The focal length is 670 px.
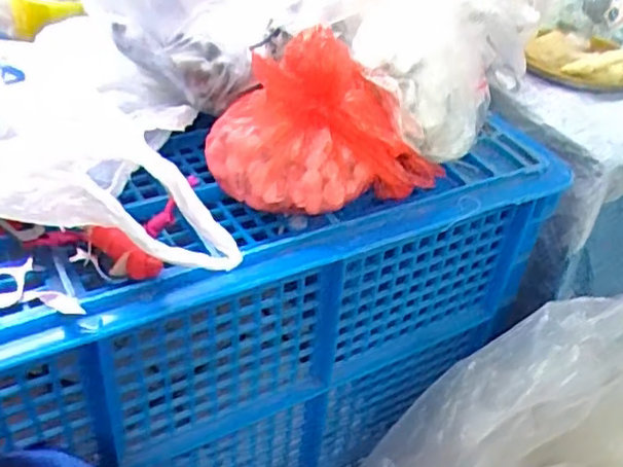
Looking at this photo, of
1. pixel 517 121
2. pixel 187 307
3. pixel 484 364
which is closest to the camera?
pixel 187 307

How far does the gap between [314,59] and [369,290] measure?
7.32 inches

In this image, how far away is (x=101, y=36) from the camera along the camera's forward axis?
1.845 feet

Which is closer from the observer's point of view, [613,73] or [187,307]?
[187,307]

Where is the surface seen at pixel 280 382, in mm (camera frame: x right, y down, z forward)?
(-25, 119, 535)

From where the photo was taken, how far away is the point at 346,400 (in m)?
0.606

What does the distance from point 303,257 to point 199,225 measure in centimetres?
7.8

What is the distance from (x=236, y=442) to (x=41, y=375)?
0.649 ft

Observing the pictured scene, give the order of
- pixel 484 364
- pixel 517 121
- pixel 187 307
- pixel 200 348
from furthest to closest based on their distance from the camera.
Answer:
pixel 517 121 → pixel 484 364 → pixel 200 348 → pixel 187 307

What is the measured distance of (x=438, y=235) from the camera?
529 mm

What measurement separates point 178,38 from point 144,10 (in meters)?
0.036

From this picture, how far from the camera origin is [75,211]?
1.370ft

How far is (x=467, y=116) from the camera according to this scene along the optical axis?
0.528 meters

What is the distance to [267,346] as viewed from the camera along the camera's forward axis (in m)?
0.507

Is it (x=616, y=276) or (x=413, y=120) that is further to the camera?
(x=616, y=276)

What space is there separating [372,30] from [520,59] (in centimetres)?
13.8

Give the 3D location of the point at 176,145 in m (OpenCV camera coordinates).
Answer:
(-0.107, -0.070, 0.528)

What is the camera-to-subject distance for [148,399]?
0.475 m

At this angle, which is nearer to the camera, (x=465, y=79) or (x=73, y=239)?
(x=73, y=239)

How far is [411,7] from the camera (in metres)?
0.535

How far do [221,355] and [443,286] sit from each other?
209 millimetres

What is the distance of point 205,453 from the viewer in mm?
533

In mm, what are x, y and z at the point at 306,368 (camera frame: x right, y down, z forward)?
(-4, 110, 542)
